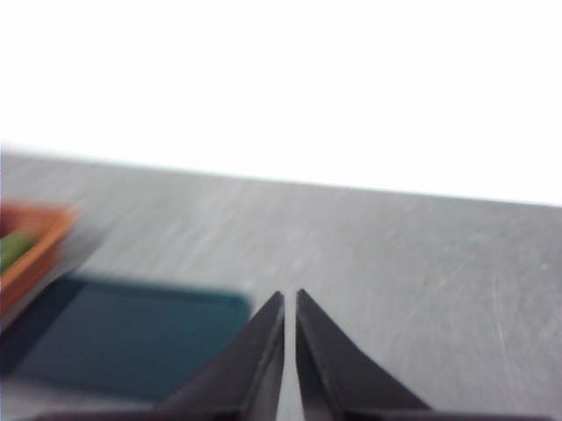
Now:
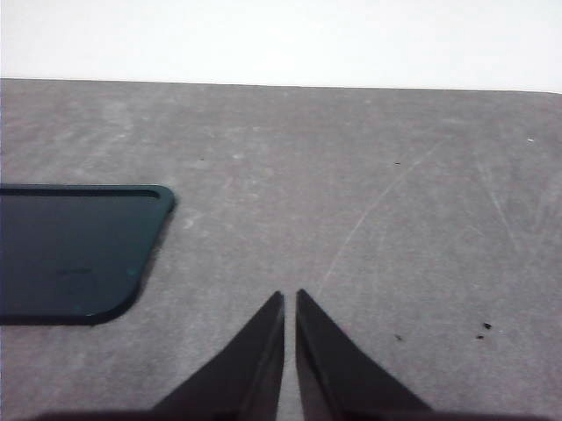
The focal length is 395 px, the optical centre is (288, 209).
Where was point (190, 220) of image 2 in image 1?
hidden
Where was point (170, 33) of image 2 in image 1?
[250, 142]
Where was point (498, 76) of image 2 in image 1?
[526, 194]
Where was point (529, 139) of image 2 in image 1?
[543, 265]
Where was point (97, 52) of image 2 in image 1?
[191, 151]
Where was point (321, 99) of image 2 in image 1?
[368, 204]
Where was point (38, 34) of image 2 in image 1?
[148, 135]
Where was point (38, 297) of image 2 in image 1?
[165, 385]
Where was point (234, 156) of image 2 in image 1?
[295, 264]
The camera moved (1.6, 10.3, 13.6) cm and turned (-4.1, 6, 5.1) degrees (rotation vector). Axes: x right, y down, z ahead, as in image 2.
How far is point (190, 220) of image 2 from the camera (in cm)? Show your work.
In image 1: hidden, so can't triangulate
Estimated depth ≈ 35.4 cm
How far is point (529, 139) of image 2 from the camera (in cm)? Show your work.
In image 1: (543, 265)
Lens distortion: small
Without the rotation = (543, 265) rotated by (4.1, -6, -5.1) degrees = (489, 214)
Shift in y = 214 - 139 = 75 px
Pixels from centre = 214 - 209 = 5 px
Depth = (focal length * move down - pixels from centre * move ahead) / shift = (395 * 10.3 - 5 * 13.6) / 75 = (4068.5 - 68) / 75 = 4000.5 / 75 = 53.3 cm
